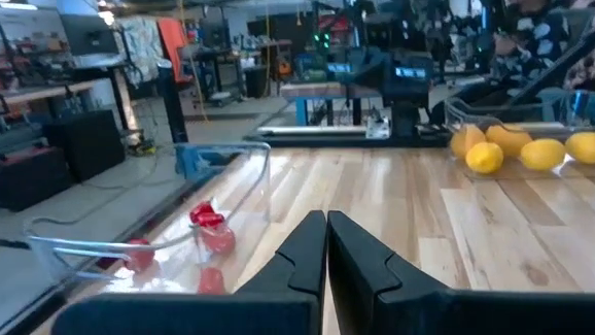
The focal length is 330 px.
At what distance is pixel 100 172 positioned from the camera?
3.277m

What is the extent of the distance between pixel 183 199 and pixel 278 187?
0.158 metres

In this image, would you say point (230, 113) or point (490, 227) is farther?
point (230, 113)

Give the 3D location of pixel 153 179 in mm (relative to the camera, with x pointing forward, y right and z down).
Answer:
(3040, -1313, 114)

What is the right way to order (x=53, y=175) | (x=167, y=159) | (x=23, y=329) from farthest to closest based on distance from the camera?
(x=167, y=159)
(x=53, y=175)
(x=23, y=329)

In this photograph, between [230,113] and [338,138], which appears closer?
[338,138]

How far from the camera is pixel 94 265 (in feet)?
1.248

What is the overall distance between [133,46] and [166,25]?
0.555 m

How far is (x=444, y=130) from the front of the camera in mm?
712

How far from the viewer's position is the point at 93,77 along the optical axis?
3.791 meters

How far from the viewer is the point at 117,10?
4257mm

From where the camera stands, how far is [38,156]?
2.763 m

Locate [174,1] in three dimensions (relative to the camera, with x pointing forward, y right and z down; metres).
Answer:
(4.498, -1.667, -2.245)

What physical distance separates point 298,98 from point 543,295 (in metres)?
1.839

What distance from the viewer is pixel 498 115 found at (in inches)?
25.59

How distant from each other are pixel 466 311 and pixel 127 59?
15.465ft

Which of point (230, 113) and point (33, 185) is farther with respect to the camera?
point (230, 113)

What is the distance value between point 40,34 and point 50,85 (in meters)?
0.733

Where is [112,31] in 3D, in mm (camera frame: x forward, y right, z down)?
(3915, -2185, -1605)

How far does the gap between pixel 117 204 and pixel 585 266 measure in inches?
111.93

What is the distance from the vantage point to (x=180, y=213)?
512 millimetres

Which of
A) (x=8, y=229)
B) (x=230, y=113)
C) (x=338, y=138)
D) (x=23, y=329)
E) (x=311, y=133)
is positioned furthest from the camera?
(x=230, y=113)

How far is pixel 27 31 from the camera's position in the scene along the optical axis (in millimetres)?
3580
